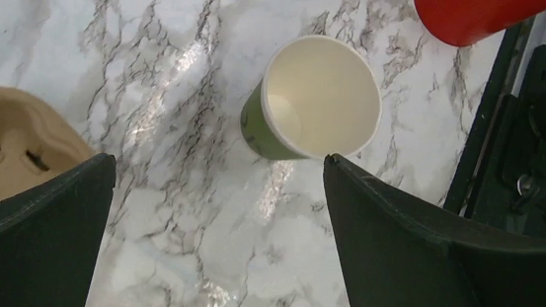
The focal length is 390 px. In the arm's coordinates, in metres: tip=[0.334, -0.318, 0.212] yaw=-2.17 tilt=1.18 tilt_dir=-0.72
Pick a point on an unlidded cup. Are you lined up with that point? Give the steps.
Unlidded cup: at (338, 96)
Going straight down, the gripper lands at: (169, 199)
Error right in the picture ~ 0.116 m
Error up in the picture ~ 0.072 m
Picture right, in the arm's axes = (cos(yaw), sin(yaw)) = (cos(-2.17), sin(-2.17)) = (-0.564, -0.826)
Picture up, in the arm's axes = (-sin(yaw), cos(yaw)) = (0.826, -0.564)
Move = error right * picture right + error up * picture up = 0.116 * (-0.564, -0.826) + 0.072 * (0.826, -0.564) = (-0.006, -0.136) m
Goal = tip + move = (0.334, -0.318) + (-0.006, -0.136) = (0.328, -0.454) m
Length of the move = sqrt((-0.006)**2 + (-0.136)**2) = 0.136 m
Lined up (within 0.02 m)? 0.136 >= 0.02, so no
